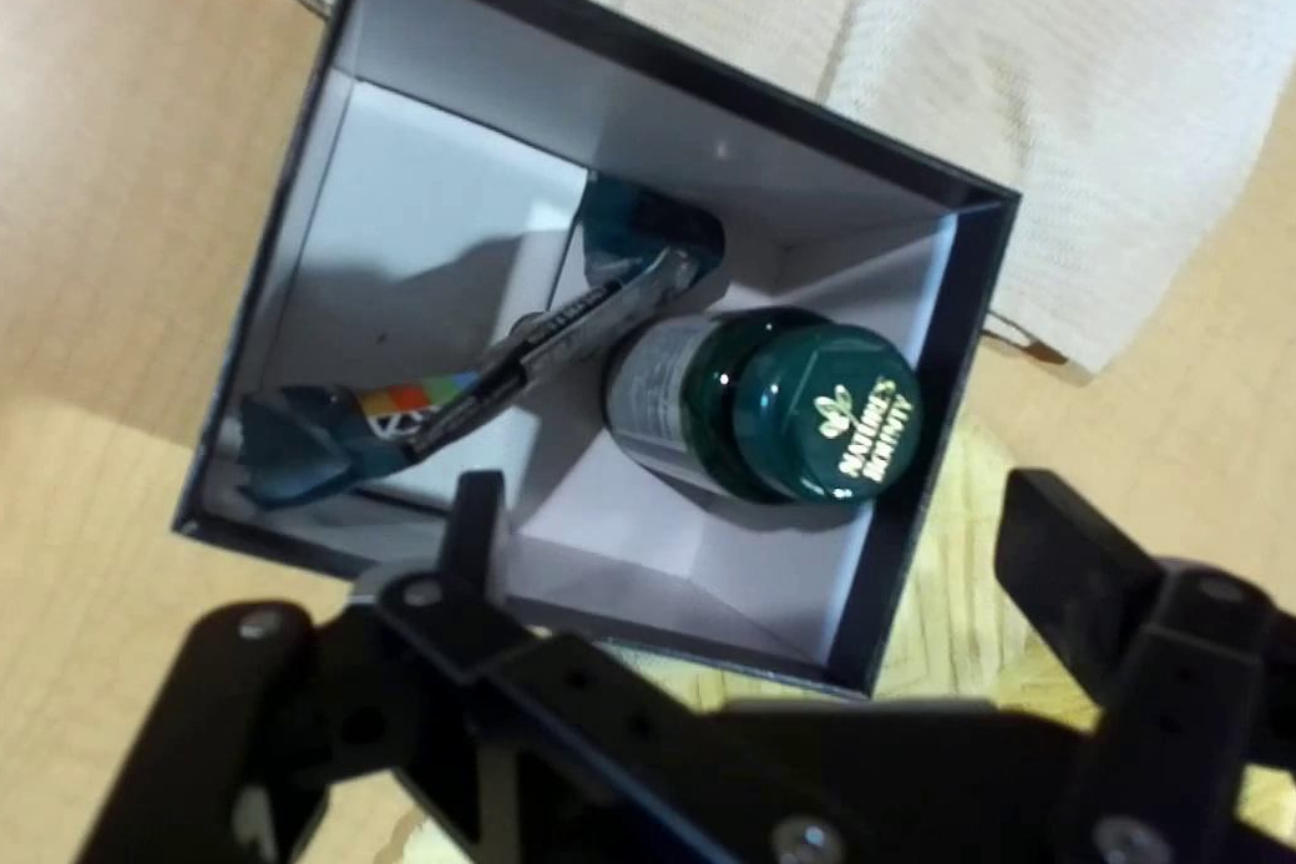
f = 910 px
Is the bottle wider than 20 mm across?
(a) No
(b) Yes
b
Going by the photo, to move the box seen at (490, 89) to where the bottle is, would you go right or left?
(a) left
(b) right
b
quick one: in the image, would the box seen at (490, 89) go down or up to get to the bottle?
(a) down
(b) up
a
